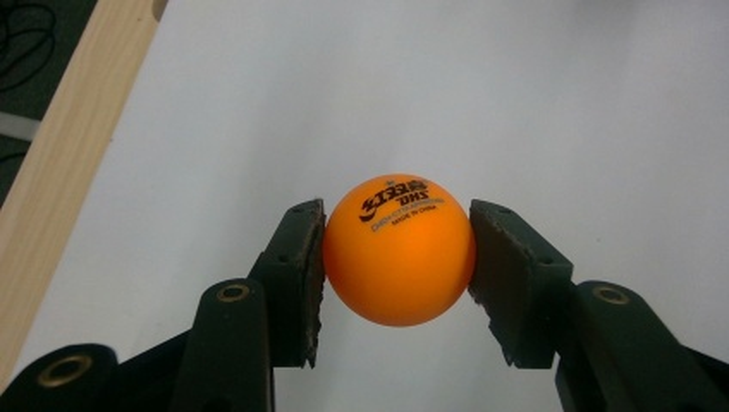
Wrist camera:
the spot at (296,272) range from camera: 2.7 inches.
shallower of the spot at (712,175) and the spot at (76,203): The spot at (712,175).
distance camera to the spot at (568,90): 10.4 inches.
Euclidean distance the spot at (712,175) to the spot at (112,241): 16.9 inches.
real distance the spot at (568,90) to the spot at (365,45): 6.1 inches.
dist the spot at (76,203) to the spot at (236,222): 6.3 inches.
